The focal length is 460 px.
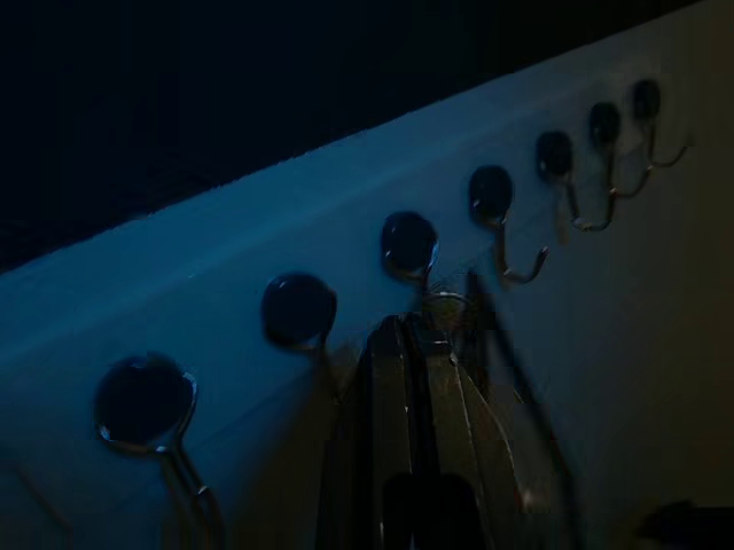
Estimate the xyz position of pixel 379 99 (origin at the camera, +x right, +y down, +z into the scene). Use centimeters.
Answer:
(0.3, -5.5, 14.2)

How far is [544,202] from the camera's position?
0.600ft

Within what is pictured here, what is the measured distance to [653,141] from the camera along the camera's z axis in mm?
230

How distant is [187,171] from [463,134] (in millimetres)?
93

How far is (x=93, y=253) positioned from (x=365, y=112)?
0.274ft

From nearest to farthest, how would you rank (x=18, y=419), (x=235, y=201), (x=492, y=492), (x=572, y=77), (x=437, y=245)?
(x=492, y=492) < (x=18, y=419) < (x=235, y=201) < (x=437, y=245) < (x=572, y=77)

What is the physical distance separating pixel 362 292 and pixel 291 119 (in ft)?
0.173

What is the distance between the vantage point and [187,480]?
110 millimetres

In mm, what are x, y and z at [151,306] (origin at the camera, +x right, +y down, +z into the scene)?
(-50, 7, 105)

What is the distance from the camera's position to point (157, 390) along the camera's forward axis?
0.342 ft

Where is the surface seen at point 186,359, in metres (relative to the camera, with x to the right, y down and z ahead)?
(-0.043, 0.020, 0.109)

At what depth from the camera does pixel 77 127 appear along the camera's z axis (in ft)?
0.329

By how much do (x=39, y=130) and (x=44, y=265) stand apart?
2.9 cm

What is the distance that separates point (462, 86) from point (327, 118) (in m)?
0.056

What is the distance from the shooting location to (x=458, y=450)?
0.071 m

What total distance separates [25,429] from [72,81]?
7.4cm

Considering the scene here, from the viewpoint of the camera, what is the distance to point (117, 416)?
100 mm

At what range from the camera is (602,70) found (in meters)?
0.205

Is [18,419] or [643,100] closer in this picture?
[18,419]

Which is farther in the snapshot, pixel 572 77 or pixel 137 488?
pixel 572 77

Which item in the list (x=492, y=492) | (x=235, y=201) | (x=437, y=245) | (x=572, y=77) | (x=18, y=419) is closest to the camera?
(x=492, y=492)

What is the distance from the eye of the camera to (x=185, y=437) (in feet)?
0.356

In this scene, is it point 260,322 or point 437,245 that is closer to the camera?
point 260,322
